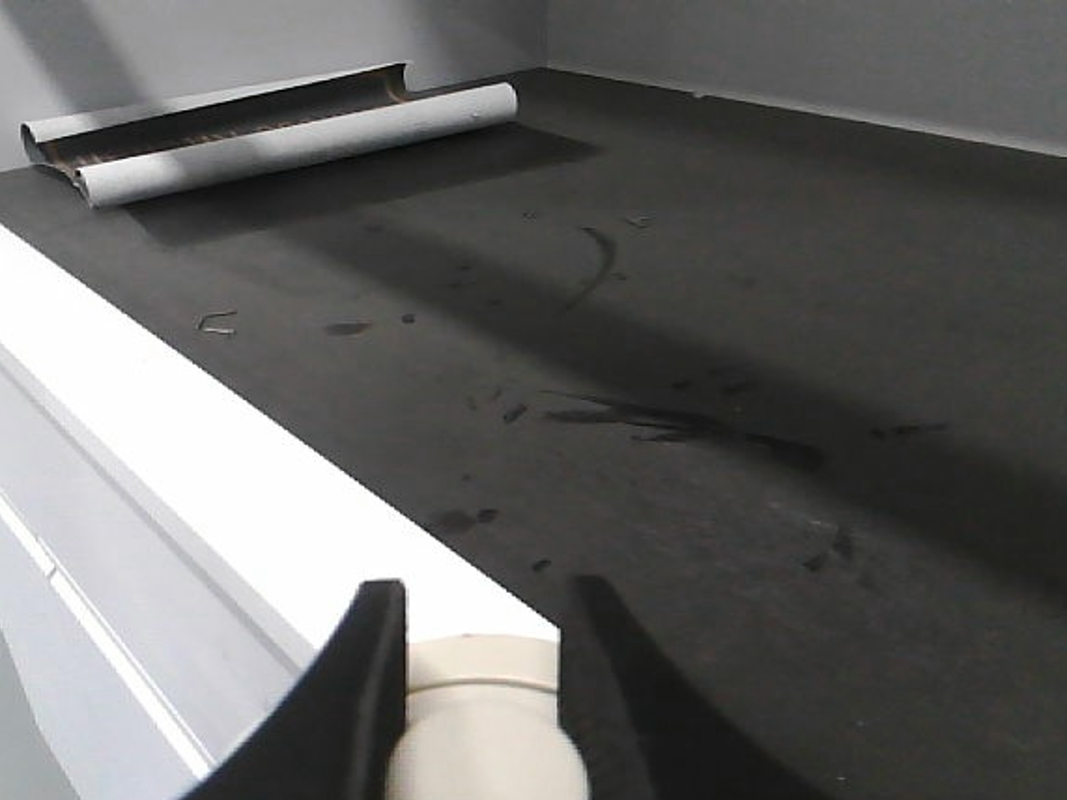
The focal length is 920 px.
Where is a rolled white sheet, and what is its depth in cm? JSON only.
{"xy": [273, 135], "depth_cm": 79.4}
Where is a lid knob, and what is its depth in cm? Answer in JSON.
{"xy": [488, 795], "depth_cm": 9.1}
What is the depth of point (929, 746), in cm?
27.9
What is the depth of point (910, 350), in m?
0.502
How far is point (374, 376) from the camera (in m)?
0.488
